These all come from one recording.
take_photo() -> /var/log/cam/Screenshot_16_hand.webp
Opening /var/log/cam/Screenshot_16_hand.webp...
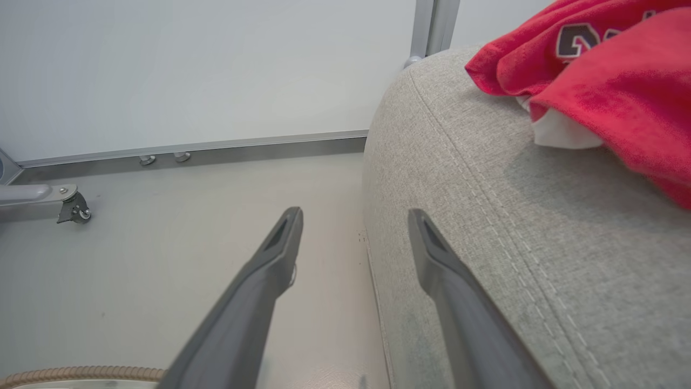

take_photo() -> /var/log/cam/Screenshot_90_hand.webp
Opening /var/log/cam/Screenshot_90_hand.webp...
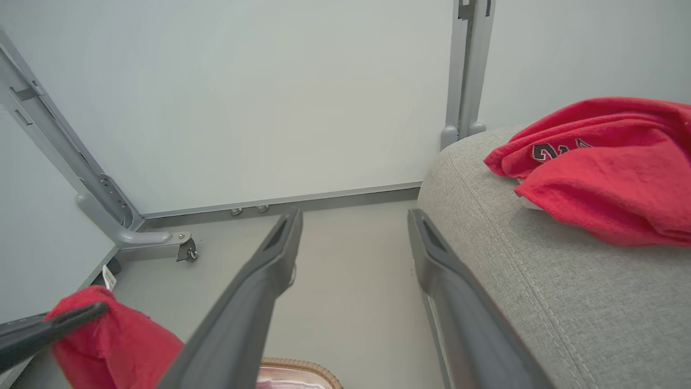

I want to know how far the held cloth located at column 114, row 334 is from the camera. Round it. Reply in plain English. Roughly 8 inches from the viewpoint.
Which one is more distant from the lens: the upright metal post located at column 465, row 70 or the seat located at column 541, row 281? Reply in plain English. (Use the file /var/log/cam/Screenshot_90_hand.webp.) That's the upright metal post.
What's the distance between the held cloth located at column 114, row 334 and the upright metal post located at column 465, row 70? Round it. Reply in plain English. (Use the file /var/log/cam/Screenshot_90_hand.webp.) It comes to 30 inches.
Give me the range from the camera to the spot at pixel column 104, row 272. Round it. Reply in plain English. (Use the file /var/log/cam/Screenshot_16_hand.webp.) Looks like 20 inches.
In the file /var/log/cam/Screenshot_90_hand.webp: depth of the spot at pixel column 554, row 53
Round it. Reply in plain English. Roughly 23 inches from the viewpoint.
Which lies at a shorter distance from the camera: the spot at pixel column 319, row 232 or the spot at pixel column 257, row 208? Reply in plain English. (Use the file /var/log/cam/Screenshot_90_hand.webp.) The spot at pixel column 319, row 232 is in front.
